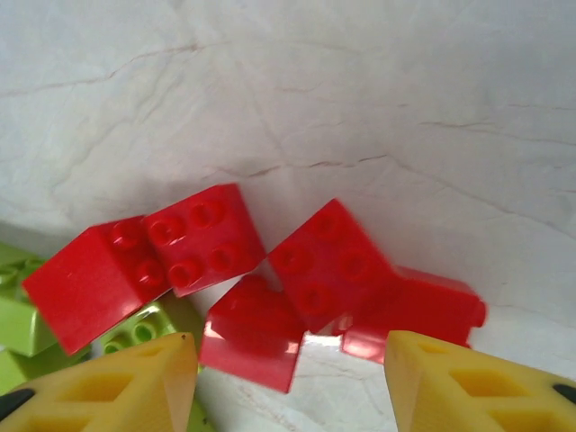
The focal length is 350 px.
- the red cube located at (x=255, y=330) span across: 31 mm.
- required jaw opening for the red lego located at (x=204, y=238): 35 mm.
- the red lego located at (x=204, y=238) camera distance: 121 mm.
